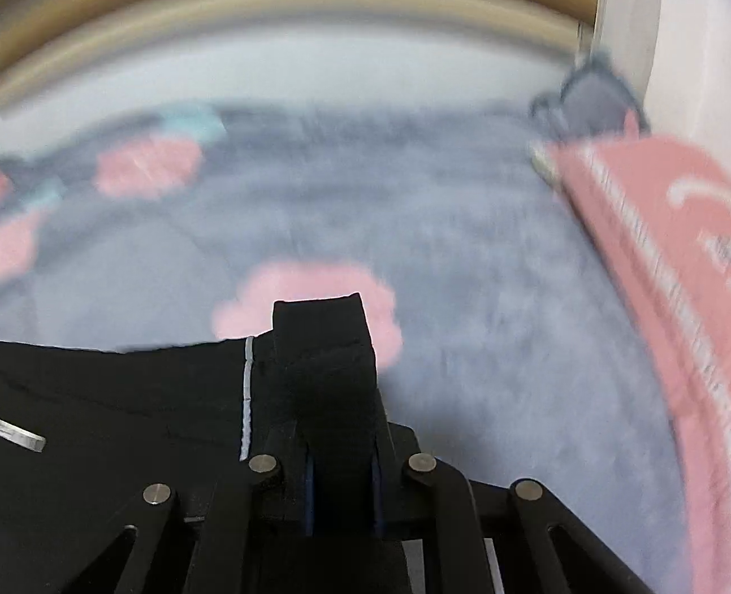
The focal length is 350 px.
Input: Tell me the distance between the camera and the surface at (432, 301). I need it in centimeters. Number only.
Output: 29.9
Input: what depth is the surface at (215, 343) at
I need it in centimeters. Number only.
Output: 26.1
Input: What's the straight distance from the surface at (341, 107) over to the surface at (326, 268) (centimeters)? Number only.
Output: 38.3
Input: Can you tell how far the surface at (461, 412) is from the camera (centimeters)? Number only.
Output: 23.3
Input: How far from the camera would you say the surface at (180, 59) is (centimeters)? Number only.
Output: 45.8
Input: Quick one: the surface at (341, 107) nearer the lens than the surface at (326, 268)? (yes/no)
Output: No
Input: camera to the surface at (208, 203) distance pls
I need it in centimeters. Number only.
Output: 39.3
